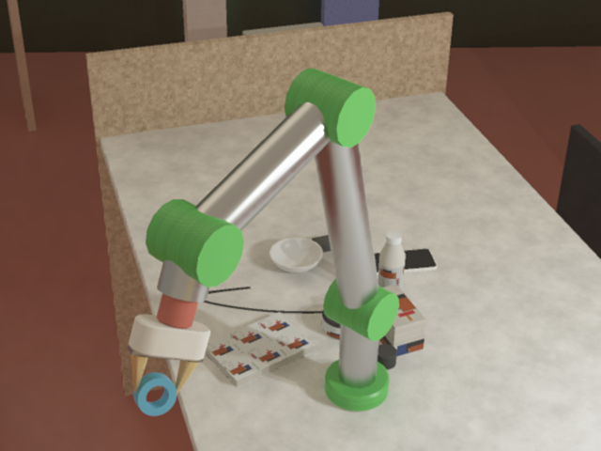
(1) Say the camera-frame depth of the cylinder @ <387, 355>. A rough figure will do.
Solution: 1.9 m
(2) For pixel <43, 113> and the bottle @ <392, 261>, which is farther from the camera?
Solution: pixel <43, 113>
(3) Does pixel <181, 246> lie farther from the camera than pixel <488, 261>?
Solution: no
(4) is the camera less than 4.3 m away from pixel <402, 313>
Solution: yes
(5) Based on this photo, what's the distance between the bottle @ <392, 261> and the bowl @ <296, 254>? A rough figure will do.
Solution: 0.3 m
